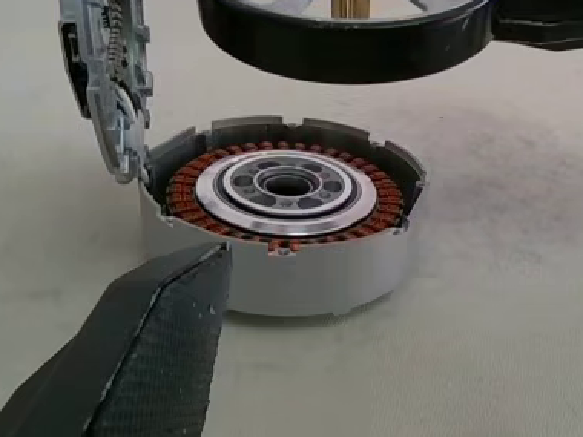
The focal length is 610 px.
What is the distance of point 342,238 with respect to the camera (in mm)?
188

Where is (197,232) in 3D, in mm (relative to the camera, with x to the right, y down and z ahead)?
(-28, 4, 189)

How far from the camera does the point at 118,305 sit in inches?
2.85

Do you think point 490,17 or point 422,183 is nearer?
point 490,17

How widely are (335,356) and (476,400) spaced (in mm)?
43

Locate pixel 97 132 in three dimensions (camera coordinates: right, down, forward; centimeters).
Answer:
(-4.3, -1.9, 14.1)

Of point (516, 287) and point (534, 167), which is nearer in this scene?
point (516, 287)

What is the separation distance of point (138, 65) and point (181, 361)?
0.128 m

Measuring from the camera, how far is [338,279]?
0.187 m

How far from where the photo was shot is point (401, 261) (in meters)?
0.207

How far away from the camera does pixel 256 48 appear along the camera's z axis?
0.435 ft

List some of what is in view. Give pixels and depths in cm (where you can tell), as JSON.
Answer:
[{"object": "lid", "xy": [103, 6]}, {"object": "motor housing", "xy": [281, 213], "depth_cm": 19.4}]

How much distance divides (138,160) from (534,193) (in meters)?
0.185

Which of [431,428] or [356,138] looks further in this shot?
[356,138]

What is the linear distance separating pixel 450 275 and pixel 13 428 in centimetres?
17.9

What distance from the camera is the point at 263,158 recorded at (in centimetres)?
22.4

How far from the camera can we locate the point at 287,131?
24.0cm

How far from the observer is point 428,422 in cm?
15.9
